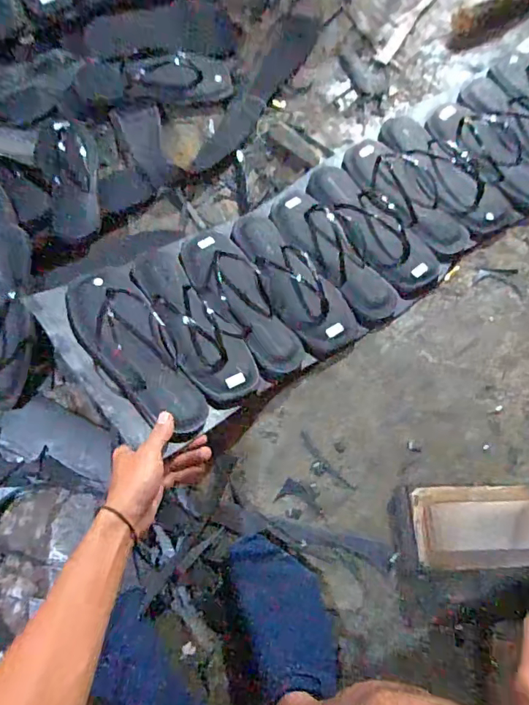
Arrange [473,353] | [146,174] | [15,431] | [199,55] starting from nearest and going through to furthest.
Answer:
[15,431]
[473,353]
[146,174]
[199,55]

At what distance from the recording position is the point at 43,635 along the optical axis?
1.152 feet

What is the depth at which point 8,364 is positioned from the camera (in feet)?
2.020

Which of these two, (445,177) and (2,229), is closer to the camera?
(2,229)

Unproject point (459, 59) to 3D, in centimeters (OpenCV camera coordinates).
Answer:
(35.8, -53.9, 88.9)

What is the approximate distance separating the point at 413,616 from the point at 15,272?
2.098 feet

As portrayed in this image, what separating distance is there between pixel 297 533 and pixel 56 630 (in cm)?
30.1

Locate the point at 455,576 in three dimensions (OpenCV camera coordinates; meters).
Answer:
(0.213, 0.250, 0.536)

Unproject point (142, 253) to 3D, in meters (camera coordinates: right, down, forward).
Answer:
(-0.177, -0.143, 0.677)

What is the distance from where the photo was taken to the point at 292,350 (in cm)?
63.5

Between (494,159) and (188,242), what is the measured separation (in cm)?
52.2

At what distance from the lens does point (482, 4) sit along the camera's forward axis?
2.861 feet

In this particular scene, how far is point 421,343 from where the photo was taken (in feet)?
2.245

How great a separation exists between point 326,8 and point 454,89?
30.5cm

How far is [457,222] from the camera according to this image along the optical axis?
0.755 metres

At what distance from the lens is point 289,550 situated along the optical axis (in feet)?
1.874

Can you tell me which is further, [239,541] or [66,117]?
[66,117]

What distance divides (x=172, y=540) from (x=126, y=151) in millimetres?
608

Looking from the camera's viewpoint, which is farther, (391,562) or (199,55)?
(199,55)

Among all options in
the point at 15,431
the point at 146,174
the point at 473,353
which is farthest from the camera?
the point at 146,174

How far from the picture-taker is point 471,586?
0.522 m

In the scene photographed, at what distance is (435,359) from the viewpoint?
2.218 ft

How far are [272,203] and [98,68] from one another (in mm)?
402
